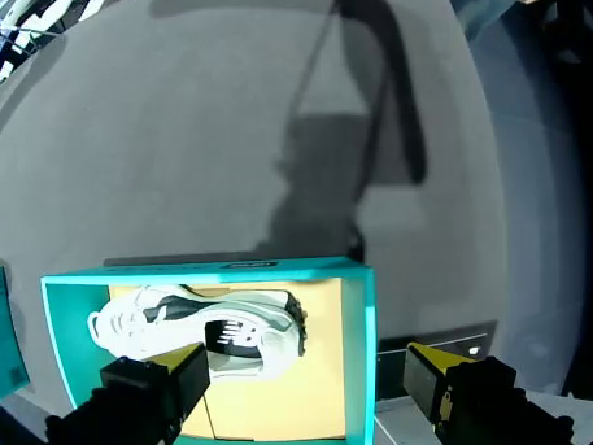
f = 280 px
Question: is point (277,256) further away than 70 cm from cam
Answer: nope

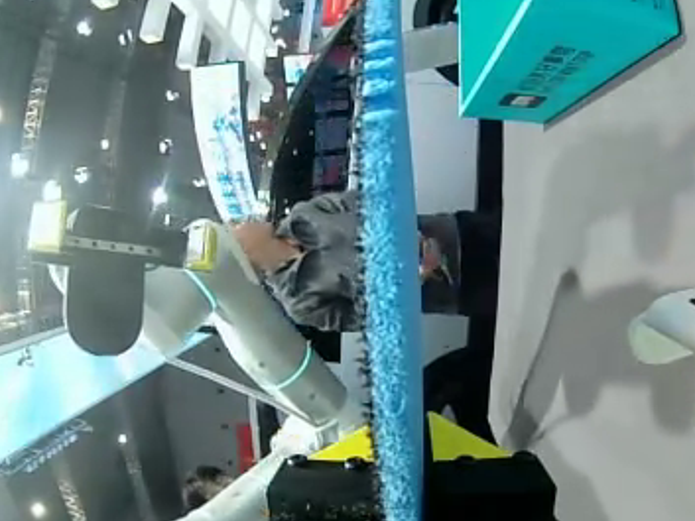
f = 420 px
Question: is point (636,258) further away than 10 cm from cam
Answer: yep

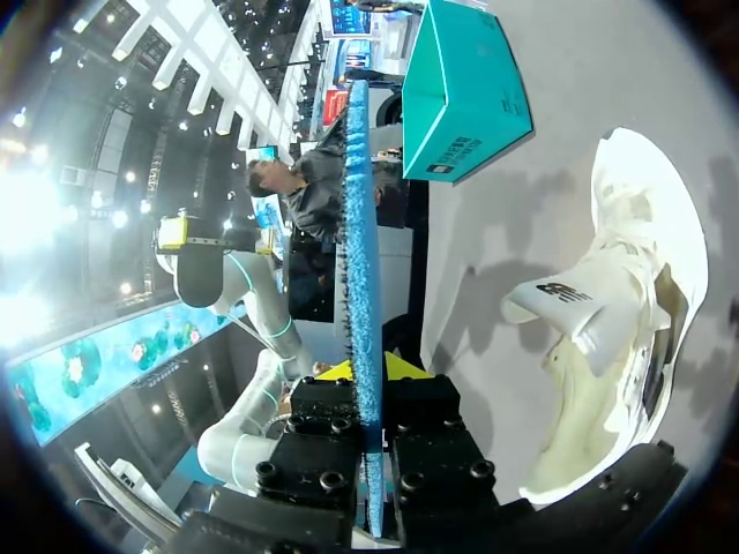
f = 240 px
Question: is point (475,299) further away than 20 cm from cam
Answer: yep

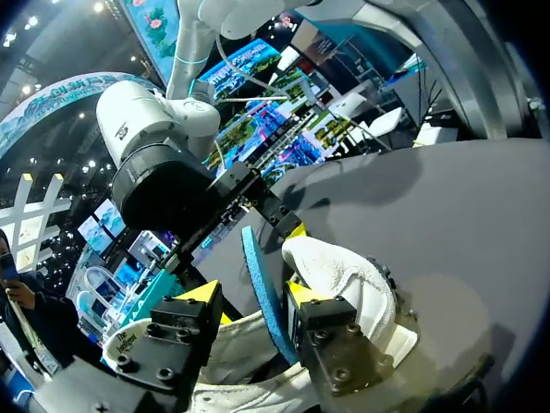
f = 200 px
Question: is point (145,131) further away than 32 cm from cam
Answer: nope

